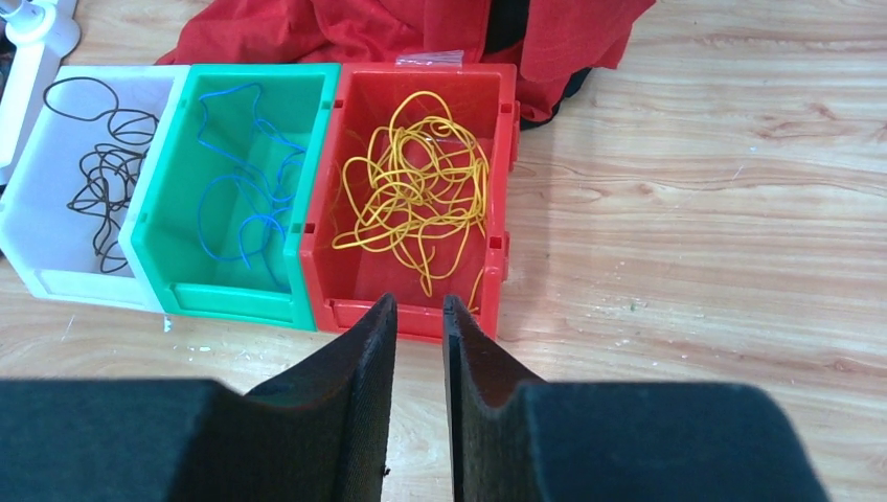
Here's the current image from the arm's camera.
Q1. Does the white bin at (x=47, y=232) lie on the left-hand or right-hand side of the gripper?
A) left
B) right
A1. A

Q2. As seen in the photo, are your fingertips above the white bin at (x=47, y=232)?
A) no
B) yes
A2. A

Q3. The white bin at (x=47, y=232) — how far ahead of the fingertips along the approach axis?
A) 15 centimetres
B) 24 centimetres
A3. A

